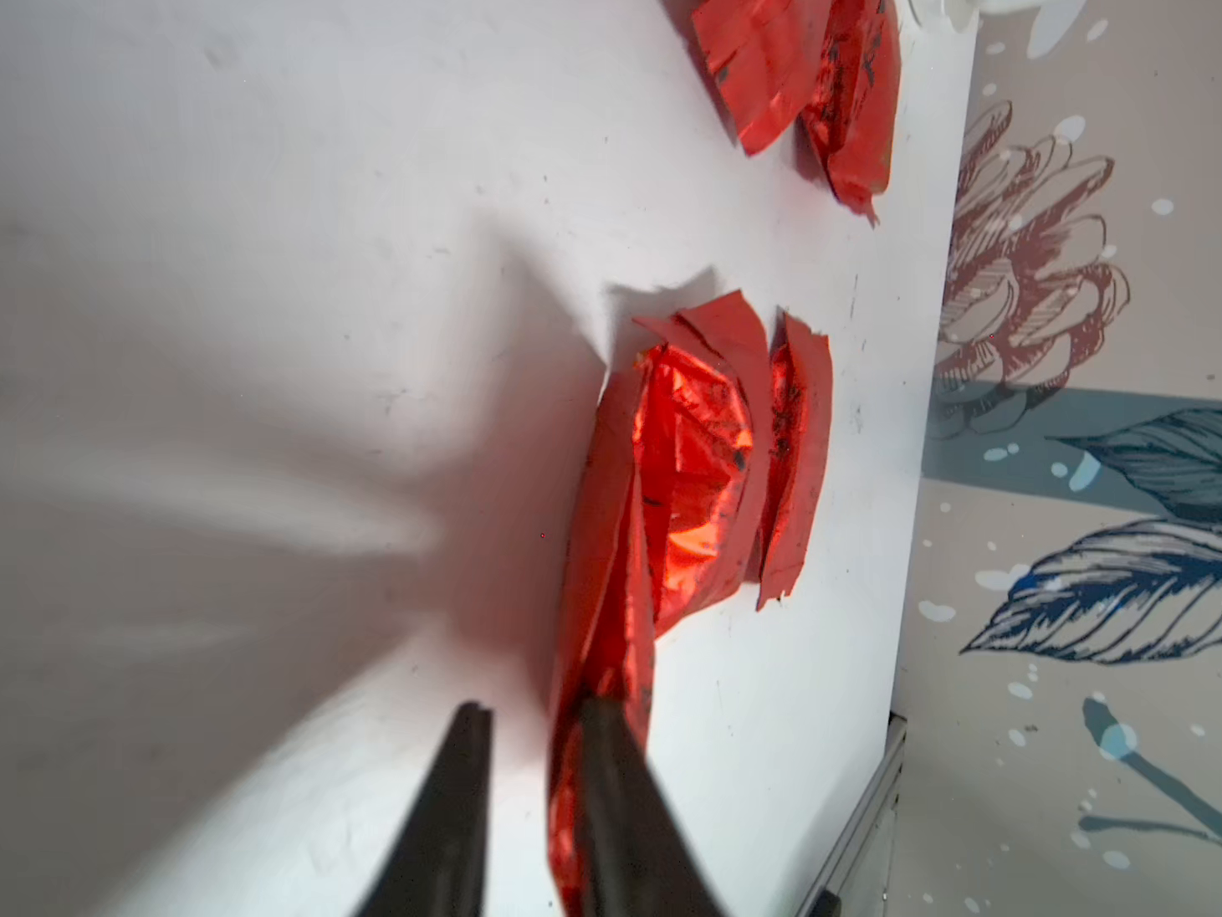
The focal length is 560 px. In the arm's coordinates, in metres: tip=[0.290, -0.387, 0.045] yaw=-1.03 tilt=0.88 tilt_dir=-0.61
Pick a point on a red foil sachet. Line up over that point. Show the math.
Red foil sachet: at (682, 525)
Spot straight below the gripper: (544, 723)
Gap right in the image ≈ 0.056 m
Gap up in the image ≈ 0.016 m
Image right, in the arm's axes = (cos(yaw), sin(yaw)) = (cos(-1.03), sin(-1.03)) = (0.515, -0.857)
Image up, in the arm's axes = (-sin(yaw), cos(yaw)) = (0.857, 0.515)
Move = gap right × image right + gap up × image up = 0.056 × (0.515, -0.857) + 0.016 × (0.857, 0.515) = (0.043, -0.040) m
Goal = tip + move = (0.290, -0.387) + (0.043, -0.040) = (0.333, -0.427) m
Distance to move = √(0.043² + (-0.040)²) = 0.059 m
Lined up before moving (within 0.02 m)? 0.059 ≥ 0.02, so no
